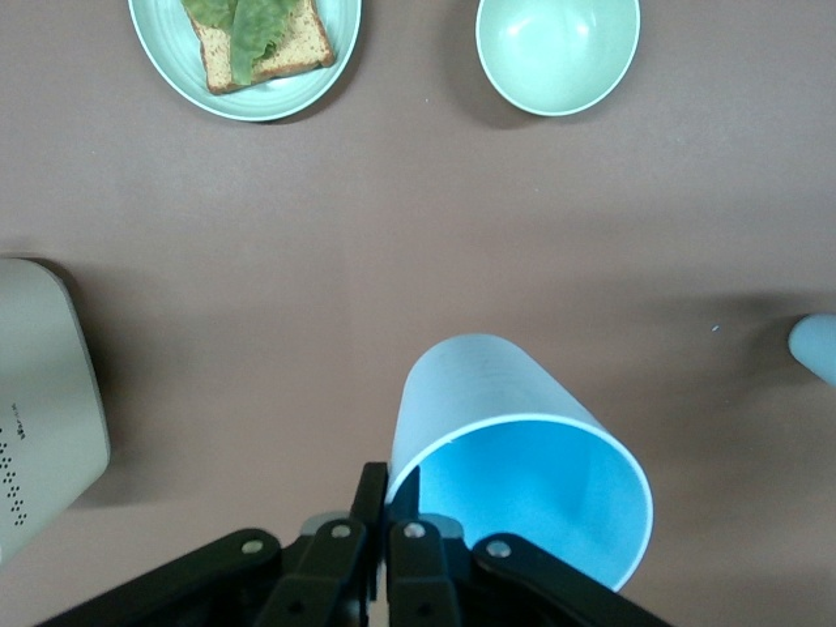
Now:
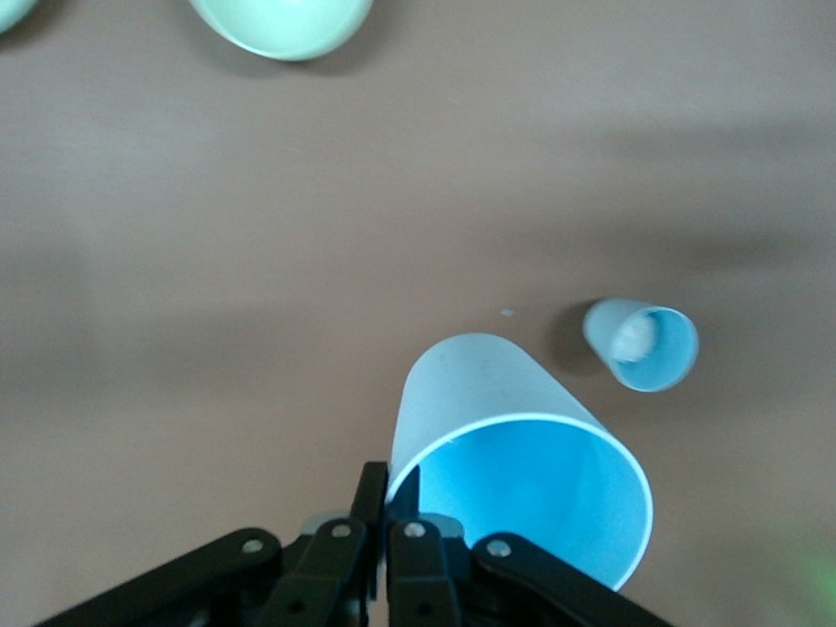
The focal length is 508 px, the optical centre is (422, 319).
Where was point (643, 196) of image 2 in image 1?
out of view
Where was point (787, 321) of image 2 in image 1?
out of view
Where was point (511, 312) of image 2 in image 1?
[717, 327]
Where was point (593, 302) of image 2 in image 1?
[794, 315]
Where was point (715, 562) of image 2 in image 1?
out of view
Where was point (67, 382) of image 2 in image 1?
[322, 396]
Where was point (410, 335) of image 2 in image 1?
[624, 349]
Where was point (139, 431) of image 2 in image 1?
[379, 439]
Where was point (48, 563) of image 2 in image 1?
hidden
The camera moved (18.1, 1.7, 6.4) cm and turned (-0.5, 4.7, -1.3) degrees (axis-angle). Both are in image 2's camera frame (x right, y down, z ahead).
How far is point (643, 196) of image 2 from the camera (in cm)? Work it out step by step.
Same point in image 1: out of view, so can't triangulate
Depth by eye ≈ 47.7 cm
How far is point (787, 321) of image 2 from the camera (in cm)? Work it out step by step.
Same point in image 1: out of view, so can't triangulate
Depth by eye ≈ 52.6 cm
